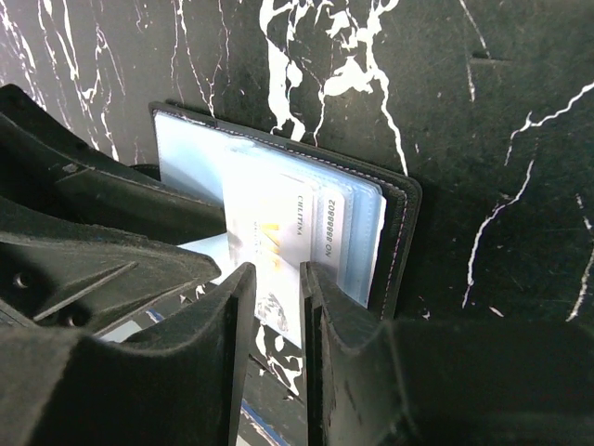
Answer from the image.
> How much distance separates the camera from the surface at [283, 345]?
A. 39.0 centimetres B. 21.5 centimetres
B.
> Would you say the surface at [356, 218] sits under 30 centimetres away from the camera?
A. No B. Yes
B.
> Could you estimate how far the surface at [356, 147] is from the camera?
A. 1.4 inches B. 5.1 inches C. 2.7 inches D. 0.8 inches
B.
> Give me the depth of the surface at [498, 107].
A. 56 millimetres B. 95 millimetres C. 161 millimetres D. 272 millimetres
B.
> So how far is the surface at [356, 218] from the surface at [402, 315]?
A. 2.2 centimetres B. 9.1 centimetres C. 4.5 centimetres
C.
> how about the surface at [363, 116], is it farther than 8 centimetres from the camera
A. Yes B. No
A.
